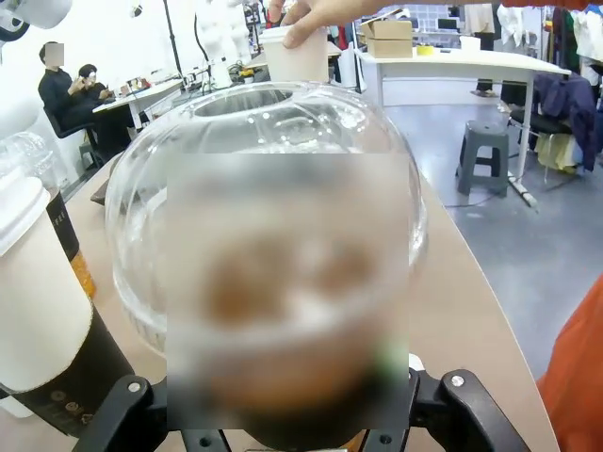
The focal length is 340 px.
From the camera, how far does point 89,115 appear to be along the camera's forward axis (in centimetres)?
226.9

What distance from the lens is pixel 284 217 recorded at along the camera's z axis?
8.5cm

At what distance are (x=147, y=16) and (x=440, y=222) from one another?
2563 mm

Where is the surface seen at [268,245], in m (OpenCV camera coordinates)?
(-0.008, 0.003, 0.084)

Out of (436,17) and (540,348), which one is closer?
(540,348)

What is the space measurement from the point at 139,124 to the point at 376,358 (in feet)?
8.132

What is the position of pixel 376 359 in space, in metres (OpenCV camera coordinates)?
(0.020, 0.033, 0.084)

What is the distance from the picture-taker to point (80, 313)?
13.5cm

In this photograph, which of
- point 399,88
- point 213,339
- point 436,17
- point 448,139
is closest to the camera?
point 213,339

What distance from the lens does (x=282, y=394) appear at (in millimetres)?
81

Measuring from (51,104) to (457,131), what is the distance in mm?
3603

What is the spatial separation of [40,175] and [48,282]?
159 mm

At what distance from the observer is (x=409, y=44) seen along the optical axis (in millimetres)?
1349

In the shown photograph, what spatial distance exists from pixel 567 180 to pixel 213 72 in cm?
265.9

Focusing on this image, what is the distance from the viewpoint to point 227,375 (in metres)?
0.081

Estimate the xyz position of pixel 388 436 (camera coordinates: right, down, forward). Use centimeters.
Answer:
(2.3, 5.4, 7.8)

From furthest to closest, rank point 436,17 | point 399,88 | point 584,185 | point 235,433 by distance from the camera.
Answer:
point 436,17, point 399,88, point 584,185, point 235,433

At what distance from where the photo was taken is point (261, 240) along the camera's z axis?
84mm

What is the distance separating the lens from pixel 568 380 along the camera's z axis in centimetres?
20.8

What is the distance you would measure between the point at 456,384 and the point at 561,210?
229.7cm

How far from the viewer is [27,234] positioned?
0.102m

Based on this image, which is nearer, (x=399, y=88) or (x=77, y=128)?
(x=77, y=128)

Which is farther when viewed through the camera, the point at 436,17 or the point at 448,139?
the point at 436,17
